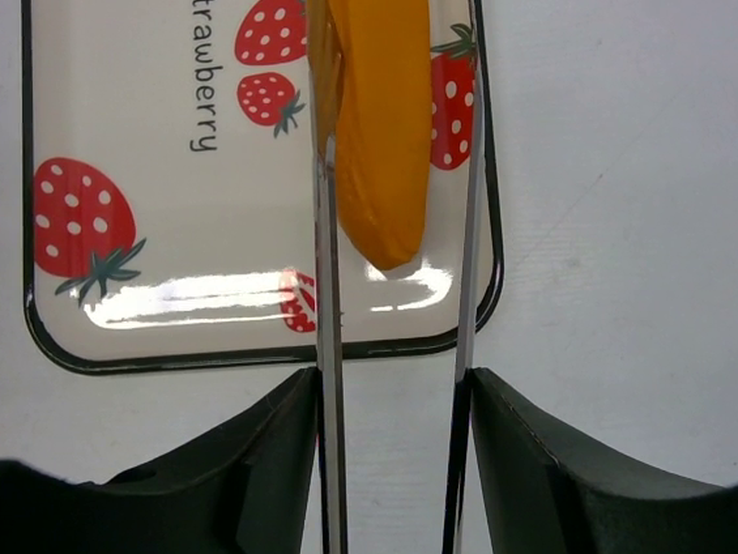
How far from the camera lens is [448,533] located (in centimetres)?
26.2

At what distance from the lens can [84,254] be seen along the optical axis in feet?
1.01

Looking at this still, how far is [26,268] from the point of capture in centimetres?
29.9

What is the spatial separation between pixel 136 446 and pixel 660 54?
0.37 meters

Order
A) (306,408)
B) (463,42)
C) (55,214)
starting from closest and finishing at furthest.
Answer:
(306,408)
(463,42)
(55,214)

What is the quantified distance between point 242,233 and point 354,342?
0.09 m

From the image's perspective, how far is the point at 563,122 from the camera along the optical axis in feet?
0.92

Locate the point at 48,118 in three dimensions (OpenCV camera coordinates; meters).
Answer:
(-0.189, -0.094, 0.316)

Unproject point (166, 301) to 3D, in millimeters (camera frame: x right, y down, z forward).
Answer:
(-115, 14, 298)

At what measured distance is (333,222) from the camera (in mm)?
283

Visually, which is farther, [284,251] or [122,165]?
[122,165]

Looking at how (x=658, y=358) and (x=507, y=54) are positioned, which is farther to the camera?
(x=507, y=54)

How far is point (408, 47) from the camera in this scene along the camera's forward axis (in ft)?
0.86

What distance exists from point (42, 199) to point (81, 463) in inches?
6.04

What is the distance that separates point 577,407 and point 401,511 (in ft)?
0.36

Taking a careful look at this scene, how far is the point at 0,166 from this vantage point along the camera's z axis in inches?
12.85

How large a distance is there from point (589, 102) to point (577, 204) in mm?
58

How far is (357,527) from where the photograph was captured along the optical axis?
27.0 centimetres

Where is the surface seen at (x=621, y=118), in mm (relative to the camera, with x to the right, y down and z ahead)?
(138, -87, 276)

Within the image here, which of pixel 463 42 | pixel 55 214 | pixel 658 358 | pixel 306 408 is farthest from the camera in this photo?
pixel 55 214

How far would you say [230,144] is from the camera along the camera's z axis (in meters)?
0.30

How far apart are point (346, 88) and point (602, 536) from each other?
0.22 m

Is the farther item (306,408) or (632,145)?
(632,145)
